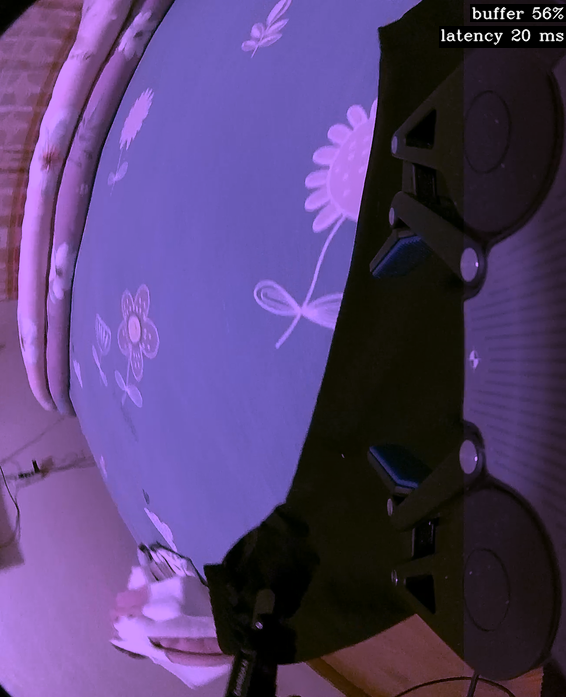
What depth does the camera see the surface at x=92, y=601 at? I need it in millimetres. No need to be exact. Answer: 904 mm
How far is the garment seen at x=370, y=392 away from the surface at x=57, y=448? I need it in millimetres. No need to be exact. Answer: 1838 mm
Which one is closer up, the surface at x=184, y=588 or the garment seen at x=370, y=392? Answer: The garment seen at x=370, y=392
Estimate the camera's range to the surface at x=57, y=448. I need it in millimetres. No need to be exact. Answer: 1418 mm
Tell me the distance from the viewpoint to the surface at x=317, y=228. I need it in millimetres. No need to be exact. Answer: 273 mm
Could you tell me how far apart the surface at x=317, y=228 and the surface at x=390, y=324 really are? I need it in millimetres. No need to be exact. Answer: 110 mm
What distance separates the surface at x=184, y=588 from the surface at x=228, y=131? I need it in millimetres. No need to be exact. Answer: 780 mm
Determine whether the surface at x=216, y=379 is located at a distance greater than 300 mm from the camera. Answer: Yes
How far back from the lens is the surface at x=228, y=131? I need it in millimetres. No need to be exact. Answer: 336 mm
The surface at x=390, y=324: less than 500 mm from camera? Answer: Yes
